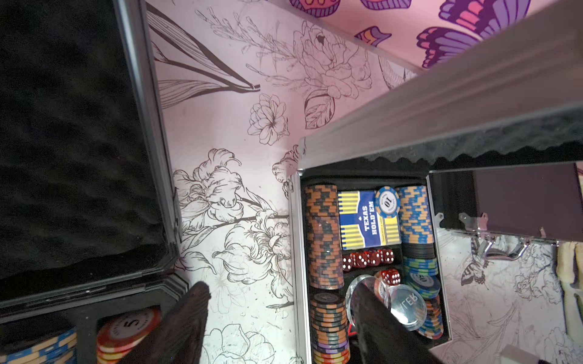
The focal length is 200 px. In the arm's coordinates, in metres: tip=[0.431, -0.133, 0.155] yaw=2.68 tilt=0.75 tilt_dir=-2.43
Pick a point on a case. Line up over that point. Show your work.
Case: at (96, 63)
Spot straight below the gripper: (239, 254)
Offset right in the image ≈ -0.094 m
Offset up in the image ≈ 0.105 m
Image right, in the arm's axes = (cos(yaw), sin(yaw)) = (cos(2.68), sin(2.68)) = (-0.895, 0.445)
Image up, in the arm's axes = (-sin(yaw), cos(yaw)) = (-0.445, -0.895)
Move = offset right · image right + offset up · image up = -0.094 · (-0.895, 0.445) + 0.105 · (-0.445, -0.895) = (0.037, -0.136) m
Goal = tip + move = (0.431, -0.133) + (0.037, -0.136) = (0.468, -0.269) m
Length of the move = √(0.037² + (-0.136)²) = 0.141 m
Already lined up (within 0.02 m)? 0.141 ≥ 0.02, so no
